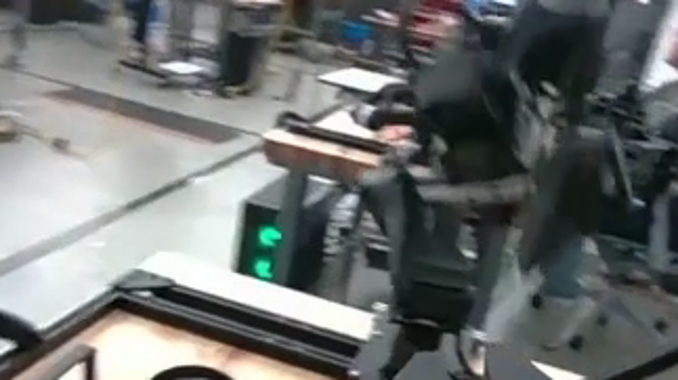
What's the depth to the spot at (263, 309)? 88.3 cm.
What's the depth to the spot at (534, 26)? 45.0 cm.
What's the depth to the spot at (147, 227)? 348.9 cm.
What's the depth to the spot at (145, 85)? 627.1 cm.
